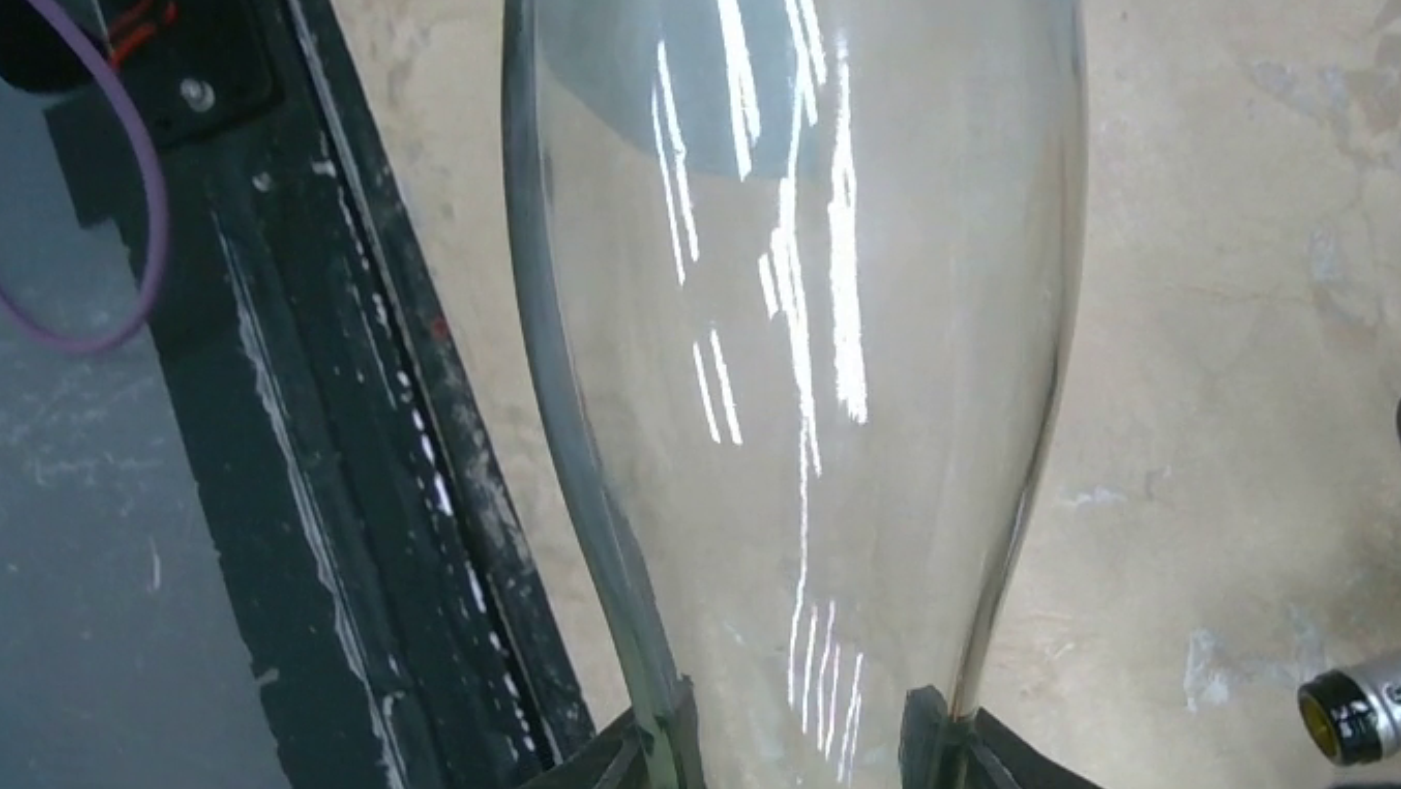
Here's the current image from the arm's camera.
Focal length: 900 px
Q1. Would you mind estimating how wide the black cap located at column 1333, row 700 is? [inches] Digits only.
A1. 0.8

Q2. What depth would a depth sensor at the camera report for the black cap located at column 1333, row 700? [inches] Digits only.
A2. 10.7

